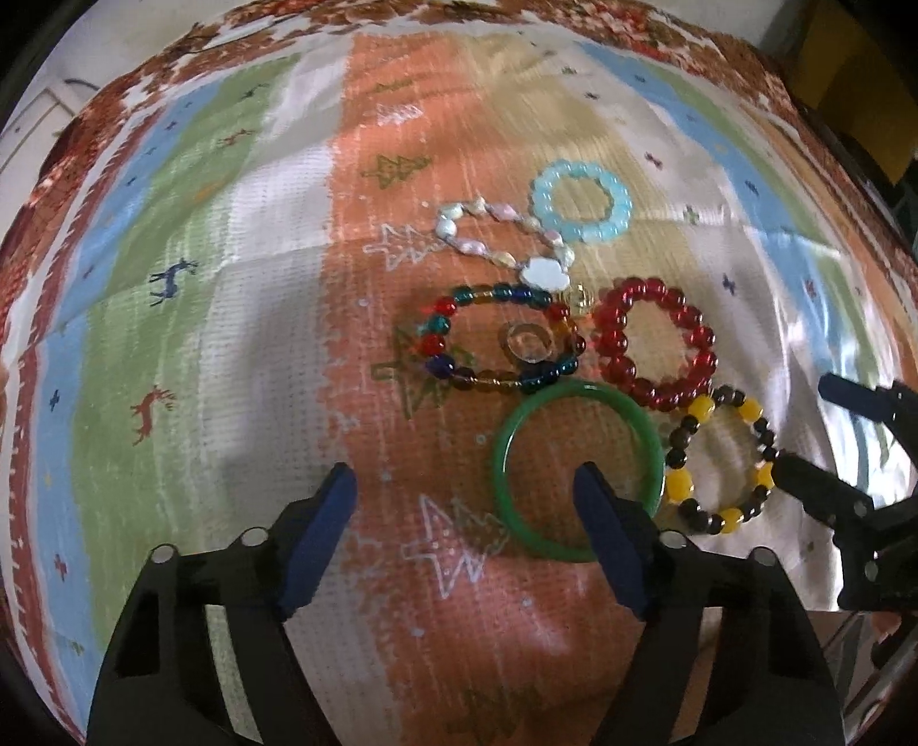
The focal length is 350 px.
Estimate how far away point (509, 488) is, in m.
0.13
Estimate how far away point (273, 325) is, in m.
0.14
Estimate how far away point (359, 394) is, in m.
0.13
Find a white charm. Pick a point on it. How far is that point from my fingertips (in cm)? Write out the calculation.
Where the fingertips would meet: at (464, 470), depth: about 13.1 cm
White charm: at (543, 273), depth: about 15.9 cm
Forward = object depth - fingertip depth = 15.9 - 13.1 = 2.8 cm
Right of the fingertips: about 3.7 cm
Down from the fingertips: about -8.5 cm
Distance = sqrt(forward^2 + right^2 + down^2) = sqrt(2.8^2 + 3.7^2 + (-8.5)^2) = 9.7 cm
